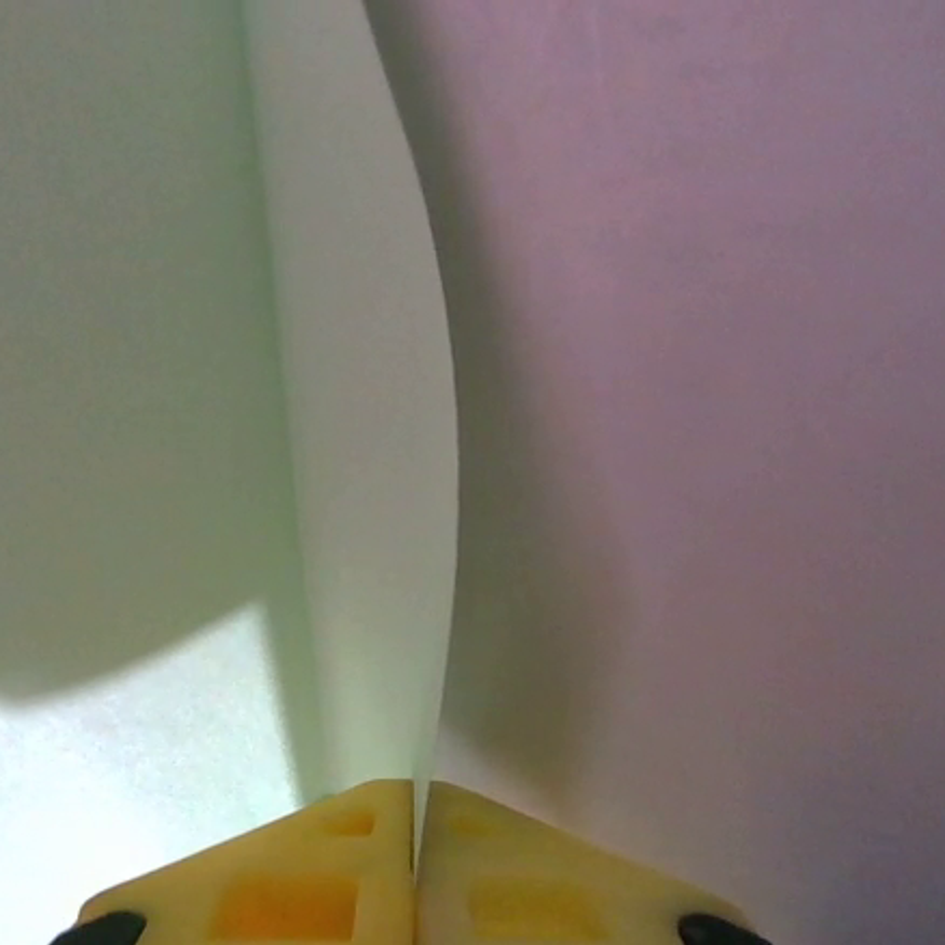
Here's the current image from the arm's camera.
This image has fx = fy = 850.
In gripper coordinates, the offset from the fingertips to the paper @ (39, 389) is 52 mm left, 35 mm up and 44 mm forward.
